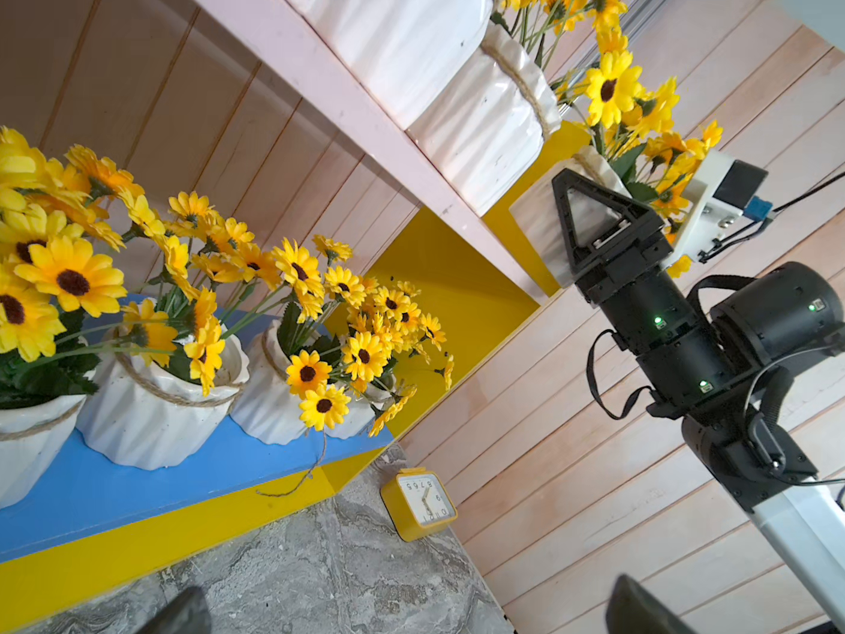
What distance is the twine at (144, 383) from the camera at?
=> 24.1 centimetres
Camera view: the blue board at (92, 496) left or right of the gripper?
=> Left
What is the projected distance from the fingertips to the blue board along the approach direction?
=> 12.5 centimetres
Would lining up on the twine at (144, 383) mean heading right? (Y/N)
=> N
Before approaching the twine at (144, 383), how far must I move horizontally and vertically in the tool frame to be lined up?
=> Left: 15.7 centimetres, down: 2.8 centimetres
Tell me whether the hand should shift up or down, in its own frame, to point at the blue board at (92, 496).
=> Down
